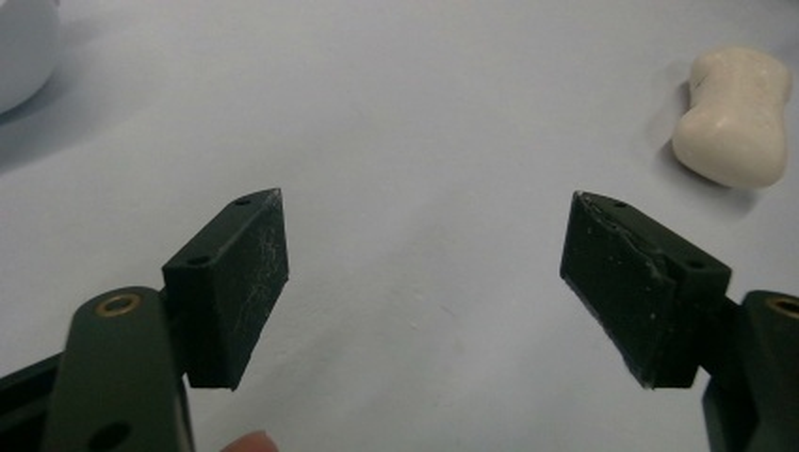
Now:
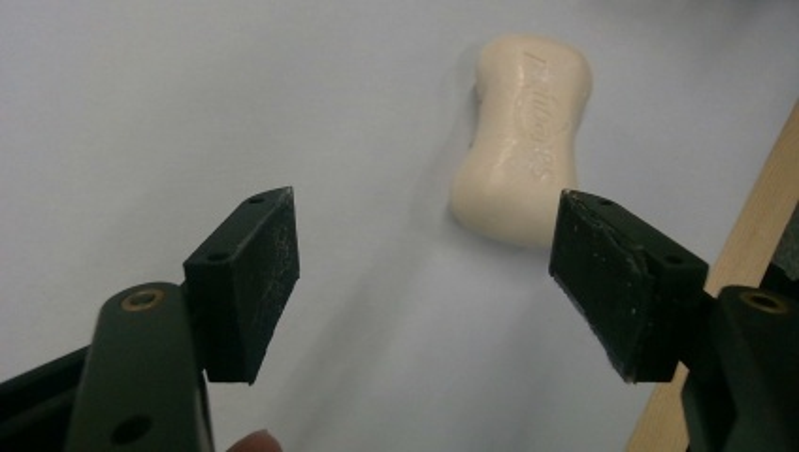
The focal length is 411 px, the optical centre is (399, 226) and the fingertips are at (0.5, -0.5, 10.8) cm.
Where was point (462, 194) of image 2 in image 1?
[687, 132]
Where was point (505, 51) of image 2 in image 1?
[729, 51]
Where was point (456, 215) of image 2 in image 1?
[677, 150]
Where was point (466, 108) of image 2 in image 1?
[675, 96]
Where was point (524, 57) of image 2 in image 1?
[745, 56]
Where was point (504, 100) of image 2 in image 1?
[730, 77]
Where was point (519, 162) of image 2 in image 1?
[745, 114]
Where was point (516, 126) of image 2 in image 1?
[741, 92]
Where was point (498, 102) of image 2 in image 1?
[724, 78]
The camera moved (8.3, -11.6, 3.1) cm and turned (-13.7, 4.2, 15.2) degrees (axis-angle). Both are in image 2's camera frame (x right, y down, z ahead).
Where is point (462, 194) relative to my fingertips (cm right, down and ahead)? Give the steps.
In image 1: (687, 132)
Lens distortion: small
With the camera's turn undone = (687, 132) rotated by (13.7, -4.2, -15.2) degrees = (623, -47)
Disparity in y = -47 − 194 = -241 px
Pixels from centre = -47 − 226 = -273 px
Depth = (focal length × move down − pixels from centre × move ahead) ÷ disparity = (411 × (-11.6) − (-273) × 3.1) ÷ (-241) = (-4767.6 − (-846.3)) ÷ (-241) = -3921.3 ÷ (-241) = 16.3 cm
Right of the camera = (x − centre x) × depth ÷ focal length = (462 − 399) × 16.3 ÷ 411 = 2.5 cm
Down from the camera = (y − centre y) × depth ÷ focal length = (194 − 226) × 16.3 ÷ 411 = -1.3 cm
Offset = (right, down, depth) − fingertips = (2.5, -1.3, 16.3) − (0.5, -0.5, 10.8) = (2.0, -0.8, 5.5) cm
Between the fingers? no
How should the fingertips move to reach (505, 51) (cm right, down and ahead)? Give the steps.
In image 1: (729, 51)
Lens distortion: small
With the camera's turn undone = (729, 51) rotated by (13.7, -4.2, -15.2) degrees = (657, -158)
Disparity in y = -158 − 51 = -209 px
Pixels from centre = -158 − 226 = -384 px
Depth = (focal length × move down − pixels from centre × move ahead) ÷ disparity = (411 × (-11.6) − (-384) × 3.1) ÷ (-209) = (-4767.6 − (-1190.4)) ÷ (-209) = -3577.2 ÷ (-209) = 17.1 cm
Right of the camera = (x − centre x) × depth ÷ focal length = (505 − 399) × 17.1 ÷ 411 = 4.4 cm
Down from the camera = (y − centre y) × depth ÷ focal length = (51 − 226) × 17.1 ÷ 411 = -7.3 cm
Offset = (right, down, depth) − fingertips = (4.4, -7.3, 17.1) − (0.5, -0.5, 10.8) = (3.9, -6.8, 6.3) cm
Between the fingers? no
